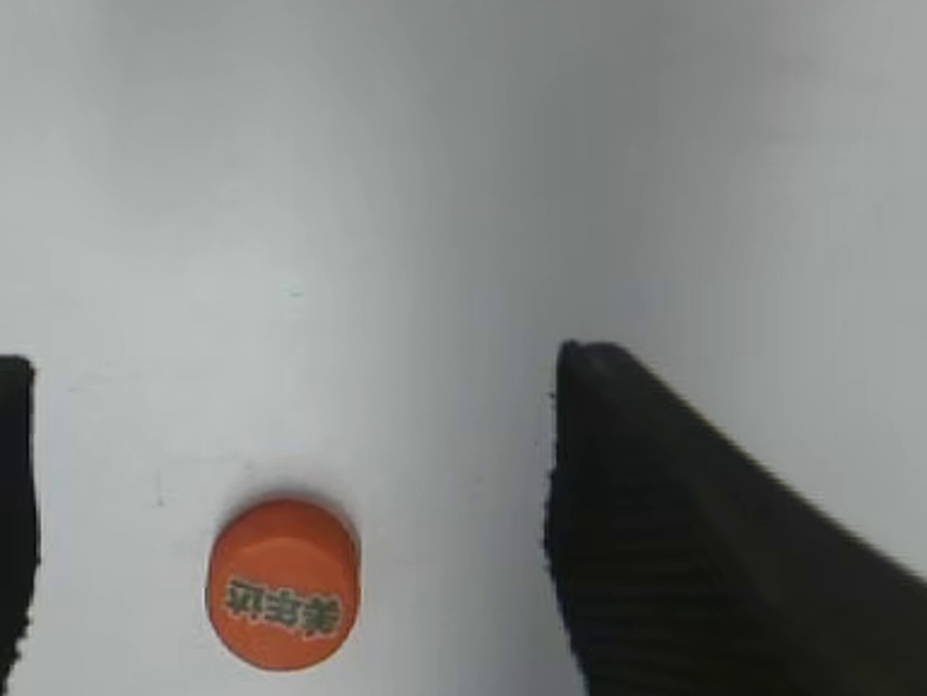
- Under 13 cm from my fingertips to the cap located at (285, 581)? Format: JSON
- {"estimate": true}
